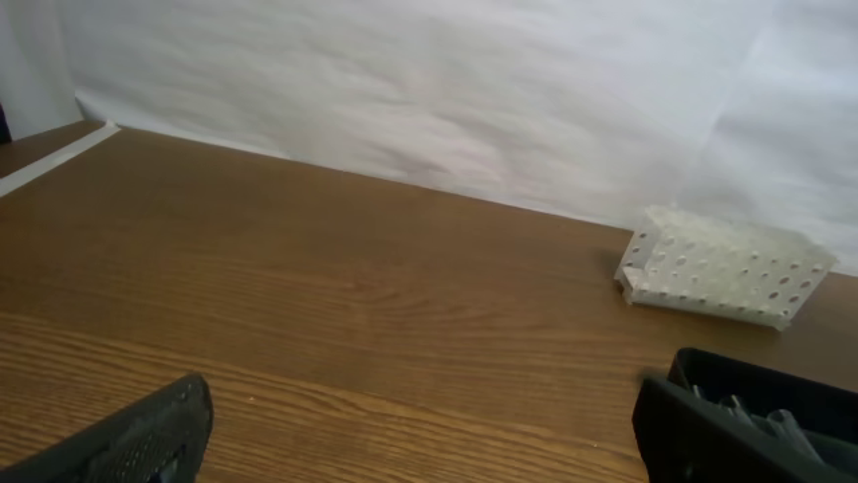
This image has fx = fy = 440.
gripper has to go right for the tray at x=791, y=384?
yes
How deep is the tray relative to the fingertips, in the gripper's pointing direction? Round it.
0.19 m
